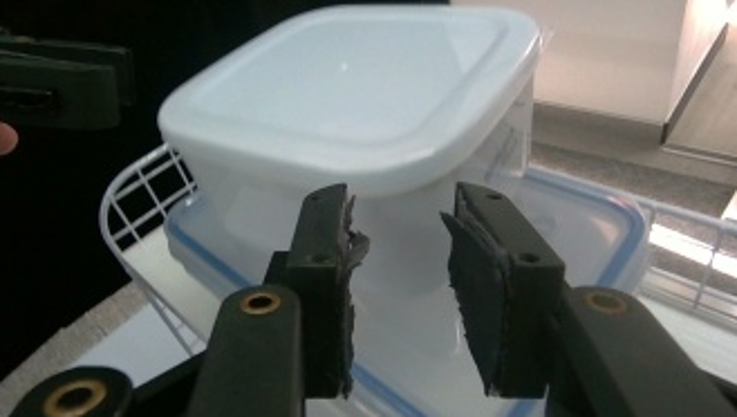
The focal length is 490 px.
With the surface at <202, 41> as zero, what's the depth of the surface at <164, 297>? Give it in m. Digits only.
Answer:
-0.94
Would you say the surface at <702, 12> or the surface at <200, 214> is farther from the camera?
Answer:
surface at <702, 12>
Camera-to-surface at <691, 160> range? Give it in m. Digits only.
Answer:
1.47
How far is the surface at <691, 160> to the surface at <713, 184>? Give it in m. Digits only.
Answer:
0.12
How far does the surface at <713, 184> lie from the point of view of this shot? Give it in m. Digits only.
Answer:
1.38
